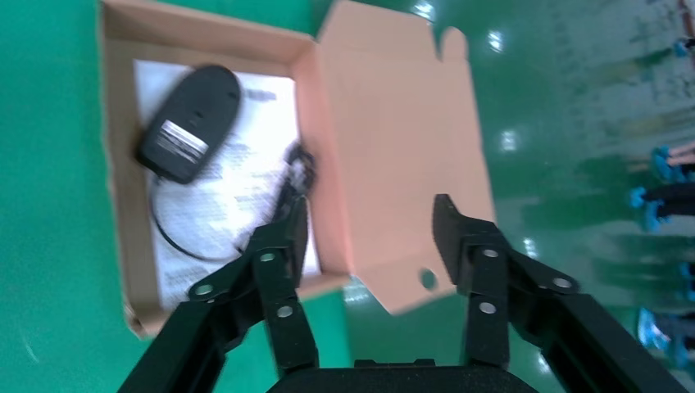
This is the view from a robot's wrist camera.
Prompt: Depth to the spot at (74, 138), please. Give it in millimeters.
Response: Estimated at 255 mm.

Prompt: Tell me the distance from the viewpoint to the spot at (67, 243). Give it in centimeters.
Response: About 24.6 cm.

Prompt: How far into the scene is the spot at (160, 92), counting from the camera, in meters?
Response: That's 0.282 m.

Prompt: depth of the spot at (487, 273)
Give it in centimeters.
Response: Estimated at 10.4 cm.

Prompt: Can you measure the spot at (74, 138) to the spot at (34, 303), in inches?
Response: I get 4.5 in.

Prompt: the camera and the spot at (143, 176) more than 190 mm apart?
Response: Yes.

